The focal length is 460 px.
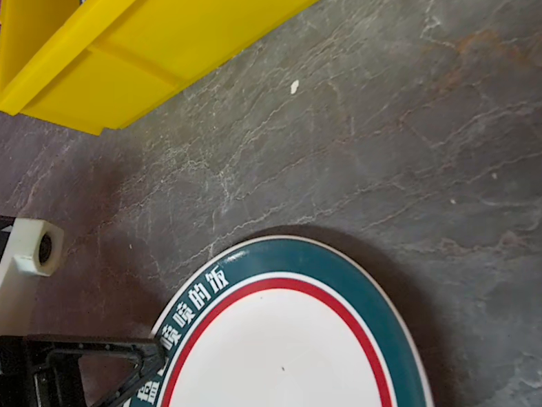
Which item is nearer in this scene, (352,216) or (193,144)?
(352,216)

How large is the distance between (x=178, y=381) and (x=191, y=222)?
3.69 inches

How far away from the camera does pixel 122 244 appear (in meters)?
0.355

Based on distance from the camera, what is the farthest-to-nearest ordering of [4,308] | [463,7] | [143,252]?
[143,252] > [4,308] > [463,7]

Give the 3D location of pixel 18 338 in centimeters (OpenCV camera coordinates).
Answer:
(-14.3, 7.1, 25.1)

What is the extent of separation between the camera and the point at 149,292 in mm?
322

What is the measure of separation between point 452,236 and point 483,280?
0.020 metres

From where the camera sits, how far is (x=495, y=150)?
0.646ft

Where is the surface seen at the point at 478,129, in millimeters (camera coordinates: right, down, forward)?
(86, -29, 203)

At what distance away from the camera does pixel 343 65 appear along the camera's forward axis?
0.253 metres

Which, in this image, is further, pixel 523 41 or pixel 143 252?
pixel 143 252

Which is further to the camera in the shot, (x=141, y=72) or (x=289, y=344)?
(x=141, y=72)

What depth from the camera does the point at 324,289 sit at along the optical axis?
0.222 metres

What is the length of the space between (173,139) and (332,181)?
5.68 inches

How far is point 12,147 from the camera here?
1.795 feet

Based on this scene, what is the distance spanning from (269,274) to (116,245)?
0.551 ft

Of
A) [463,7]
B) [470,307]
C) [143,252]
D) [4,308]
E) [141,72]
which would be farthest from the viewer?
[143,252]

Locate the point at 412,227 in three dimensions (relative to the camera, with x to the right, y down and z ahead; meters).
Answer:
(0.062, 0.010, 0.213)

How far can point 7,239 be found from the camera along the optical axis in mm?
278

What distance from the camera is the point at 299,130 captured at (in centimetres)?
26.4

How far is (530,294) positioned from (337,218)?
0.088 metres

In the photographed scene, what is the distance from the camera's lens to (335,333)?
0.711 feet

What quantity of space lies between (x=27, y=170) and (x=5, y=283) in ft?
0.887
